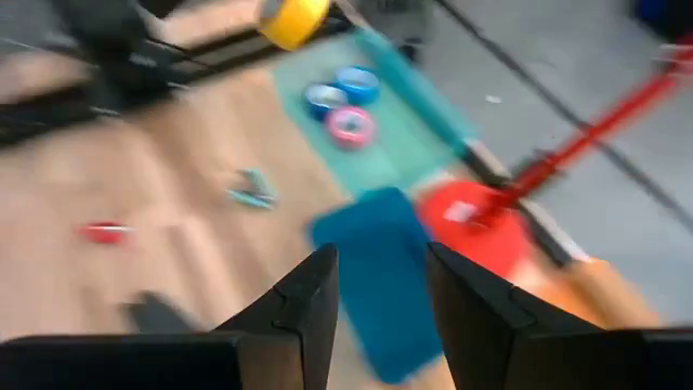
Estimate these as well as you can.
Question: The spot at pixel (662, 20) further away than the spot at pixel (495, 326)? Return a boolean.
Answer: true

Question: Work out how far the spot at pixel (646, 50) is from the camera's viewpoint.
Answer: 203.8 centimetres

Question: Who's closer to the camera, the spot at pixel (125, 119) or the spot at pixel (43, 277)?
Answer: the spot at pixel (43, 277)

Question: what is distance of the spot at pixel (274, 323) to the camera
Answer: 6.0 centimetres

